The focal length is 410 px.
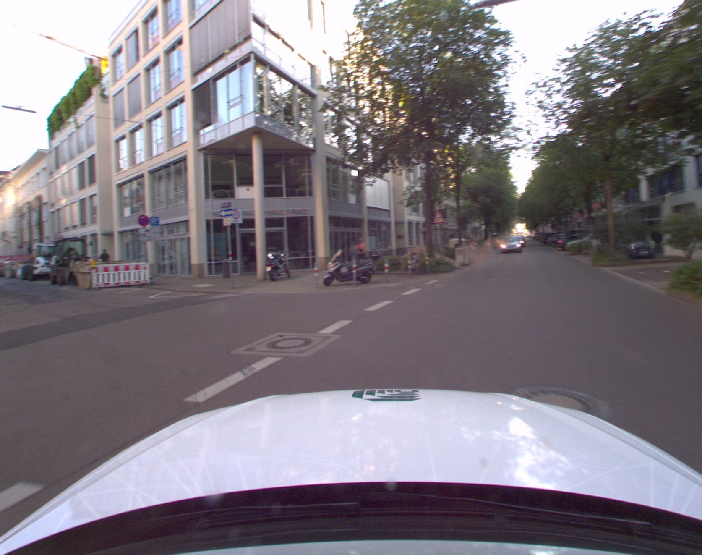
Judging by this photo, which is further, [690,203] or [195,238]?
[690,203]

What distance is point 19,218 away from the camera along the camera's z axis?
62667 millimetres

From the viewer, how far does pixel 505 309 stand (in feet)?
26.1

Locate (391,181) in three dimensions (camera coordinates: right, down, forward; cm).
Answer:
(352, -802, 3374)

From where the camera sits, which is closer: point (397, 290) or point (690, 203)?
point (397, 290)

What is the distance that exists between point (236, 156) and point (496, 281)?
48.9 feet

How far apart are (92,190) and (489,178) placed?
37303 millimetres

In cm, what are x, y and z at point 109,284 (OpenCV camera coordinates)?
(-1072, 21, 1921)

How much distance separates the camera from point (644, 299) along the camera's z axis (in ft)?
28.2

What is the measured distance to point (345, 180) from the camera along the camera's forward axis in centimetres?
2814

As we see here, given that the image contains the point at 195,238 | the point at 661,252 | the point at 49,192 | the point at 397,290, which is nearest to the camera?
the point at 397,290

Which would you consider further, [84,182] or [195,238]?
[84,182]

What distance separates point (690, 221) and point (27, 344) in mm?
31391

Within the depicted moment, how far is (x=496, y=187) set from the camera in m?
41.4

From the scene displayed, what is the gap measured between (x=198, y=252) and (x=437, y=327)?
1726cm

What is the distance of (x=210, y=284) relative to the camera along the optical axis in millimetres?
18539

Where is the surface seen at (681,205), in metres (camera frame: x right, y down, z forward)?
(21.58, -4.58, 24.66)

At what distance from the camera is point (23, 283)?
94.1 feet

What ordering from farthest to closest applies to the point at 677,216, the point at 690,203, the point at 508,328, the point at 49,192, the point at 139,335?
the point at 49,192 > the point at 677,216 > the point at 690,203 > the point at 139,335 > the point at 508,328

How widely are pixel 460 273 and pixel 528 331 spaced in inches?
456

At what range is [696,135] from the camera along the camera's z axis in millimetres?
8804

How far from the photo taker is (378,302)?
32.5 ft

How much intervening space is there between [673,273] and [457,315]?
18.9 ft
